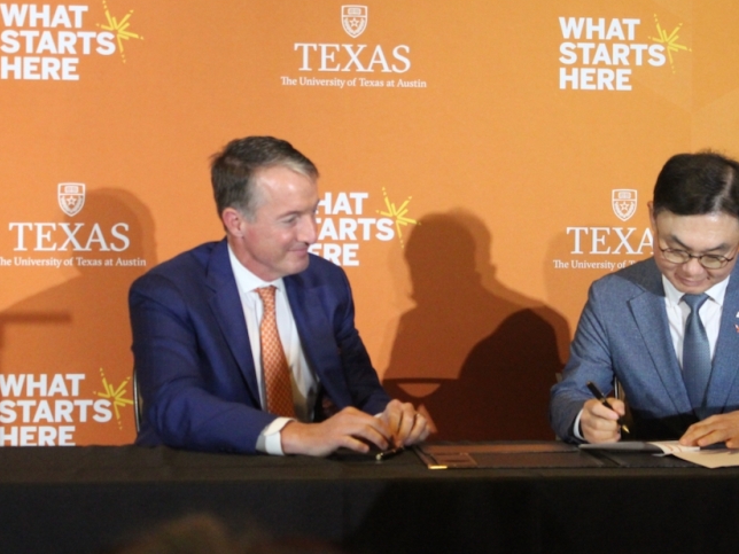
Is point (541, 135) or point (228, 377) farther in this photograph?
point (541, 135)

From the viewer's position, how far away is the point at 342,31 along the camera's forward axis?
11.6 ft

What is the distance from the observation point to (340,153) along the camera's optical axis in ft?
11.7

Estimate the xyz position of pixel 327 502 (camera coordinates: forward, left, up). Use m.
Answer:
(1.72, 0.07, -0.38)

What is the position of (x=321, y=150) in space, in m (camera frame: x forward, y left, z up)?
(3.55, 0.16, 0.44)

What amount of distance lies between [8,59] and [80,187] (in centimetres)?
48

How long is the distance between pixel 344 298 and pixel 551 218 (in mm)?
1148

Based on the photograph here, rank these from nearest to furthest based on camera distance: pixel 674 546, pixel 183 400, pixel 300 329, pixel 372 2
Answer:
pixel 674 546 → pixel 183 400 → pixel 300 329 → pixel 372 2

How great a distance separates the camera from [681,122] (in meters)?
3.62

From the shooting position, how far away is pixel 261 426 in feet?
6.68

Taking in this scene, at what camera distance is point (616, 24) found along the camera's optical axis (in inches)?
141

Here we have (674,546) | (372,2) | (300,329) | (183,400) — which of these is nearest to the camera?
(674,546)

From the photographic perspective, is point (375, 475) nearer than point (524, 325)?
Yes

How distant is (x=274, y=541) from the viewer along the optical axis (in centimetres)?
63

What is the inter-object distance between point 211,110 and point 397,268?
84 cm

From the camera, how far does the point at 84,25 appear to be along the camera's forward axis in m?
3.45

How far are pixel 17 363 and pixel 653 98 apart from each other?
239 centimetres

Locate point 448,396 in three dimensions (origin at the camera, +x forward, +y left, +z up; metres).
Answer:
(3.64, -0.28, -0.42)

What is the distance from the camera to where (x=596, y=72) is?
360 centimetres

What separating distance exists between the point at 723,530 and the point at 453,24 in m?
2.27

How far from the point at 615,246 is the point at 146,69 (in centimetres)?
175

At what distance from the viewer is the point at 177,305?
243 centimetres

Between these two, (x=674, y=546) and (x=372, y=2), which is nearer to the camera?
(x=674, y=546)
